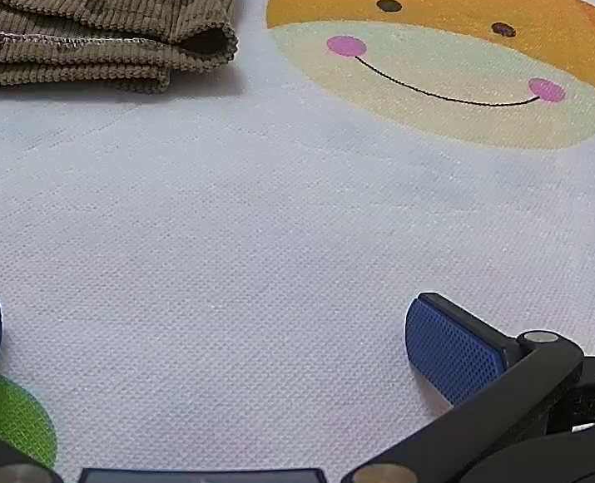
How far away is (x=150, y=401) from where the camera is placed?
0.456ft

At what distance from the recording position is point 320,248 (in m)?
0.180

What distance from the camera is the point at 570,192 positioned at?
0.689ft

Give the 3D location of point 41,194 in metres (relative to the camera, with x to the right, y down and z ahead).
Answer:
(-0.079, -0.014, 0.181)

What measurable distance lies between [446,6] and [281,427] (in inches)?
9.91

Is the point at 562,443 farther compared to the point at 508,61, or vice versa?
the point at 508,61

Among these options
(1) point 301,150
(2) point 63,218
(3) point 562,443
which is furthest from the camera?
(1) point 301,150

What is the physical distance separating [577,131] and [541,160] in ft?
0.107

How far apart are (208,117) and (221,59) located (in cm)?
2.4

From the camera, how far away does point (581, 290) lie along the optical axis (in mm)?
178

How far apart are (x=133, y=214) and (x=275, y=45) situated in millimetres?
116

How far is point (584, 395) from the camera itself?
0.089 m

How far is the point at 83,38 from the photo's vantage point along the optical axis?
0.708 ft

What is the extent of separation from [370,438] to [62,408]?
71mm

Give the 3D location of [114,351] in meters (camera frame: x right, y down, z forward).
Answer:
(-0.044, 0.028, 0.147)

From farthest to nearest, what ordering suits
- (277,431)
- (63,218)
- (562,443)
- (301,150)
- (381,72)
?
(381,72)
(301,150)
(63,218)
(277,431)
(562,443)

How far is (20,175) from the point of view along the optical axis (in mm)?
185

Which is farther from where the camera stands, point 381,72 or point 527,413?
point 381,72

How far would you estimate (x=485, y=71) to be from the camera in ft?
0.862

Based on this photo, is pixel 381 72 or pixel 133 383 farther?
pixel 381 72

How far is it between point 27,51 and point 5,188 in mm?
62

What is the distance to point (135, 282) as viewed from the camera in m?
0.163

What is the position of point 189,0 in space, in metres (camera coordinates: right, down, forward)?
(-0.042, -0.095, 0.230)
